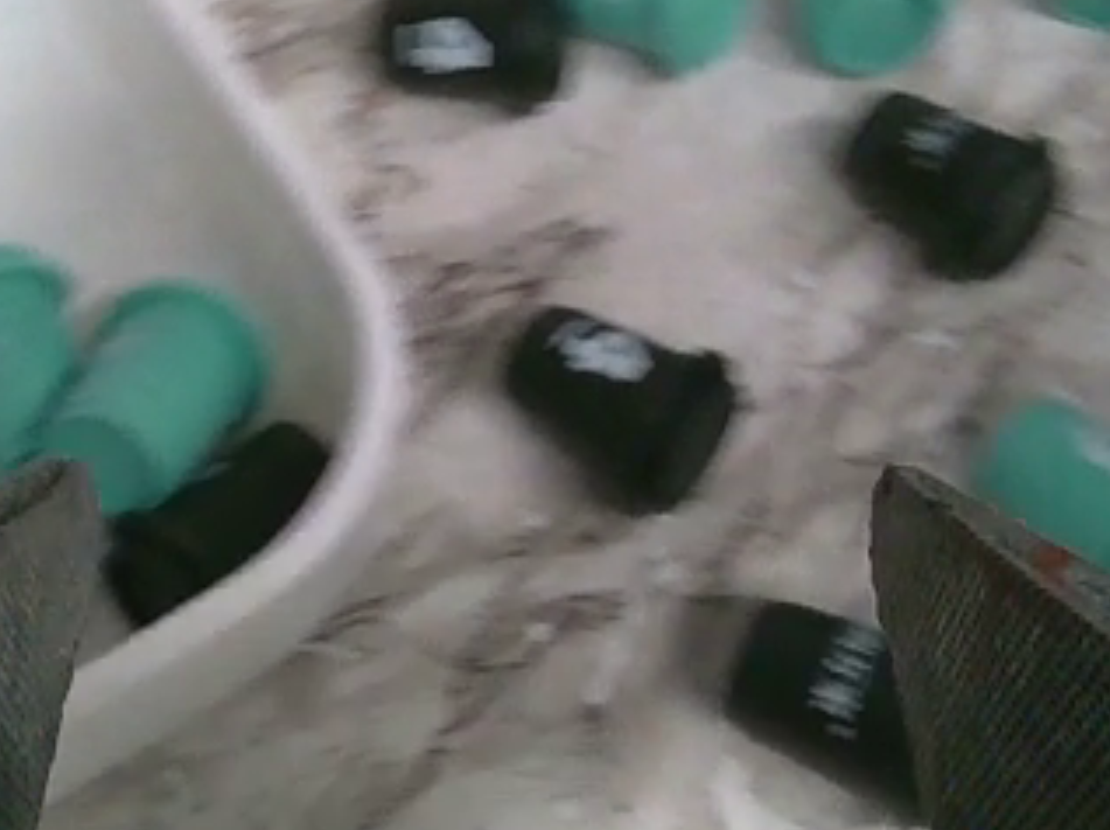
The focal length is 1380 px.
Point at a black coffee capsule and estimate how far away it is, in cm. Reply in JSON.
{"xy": [971, 190], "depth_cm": 28.8}
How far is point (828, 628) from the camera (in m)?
0.242
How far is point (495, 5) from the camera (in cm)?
31.5
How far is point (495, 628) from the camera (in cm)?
26.8
